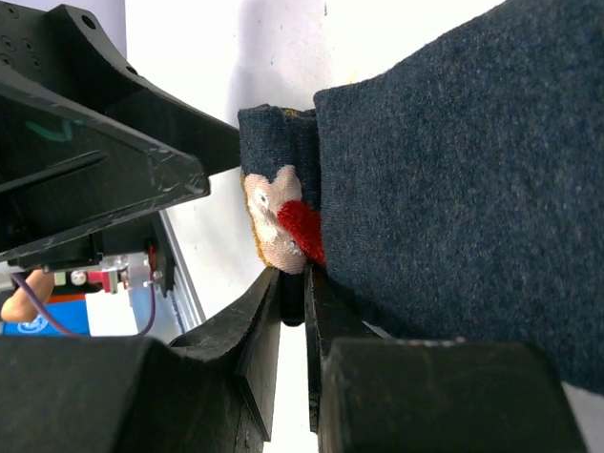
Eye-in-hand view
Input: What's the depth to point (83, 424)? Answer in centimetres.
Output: 3.0
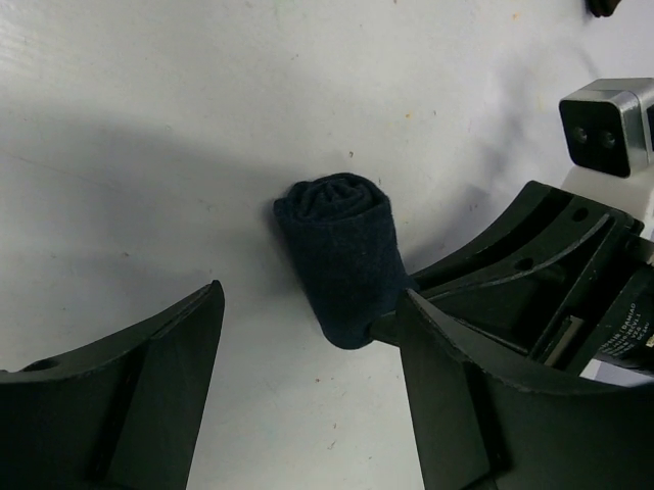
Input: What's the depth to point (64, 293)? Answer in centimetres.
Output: 13.7
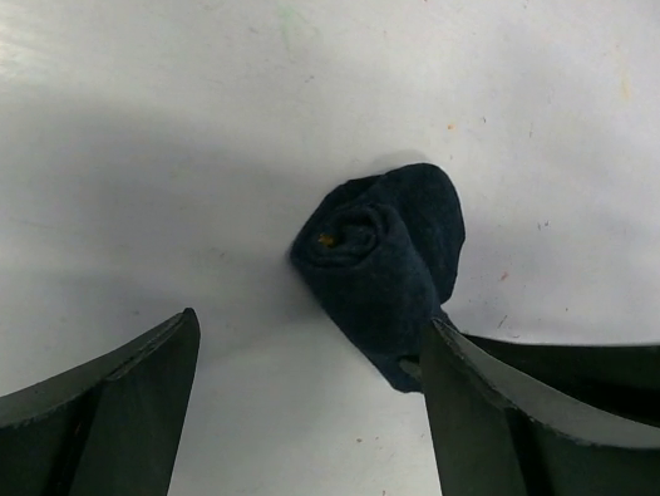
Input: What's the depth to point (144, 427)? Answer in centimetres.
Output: 10.5
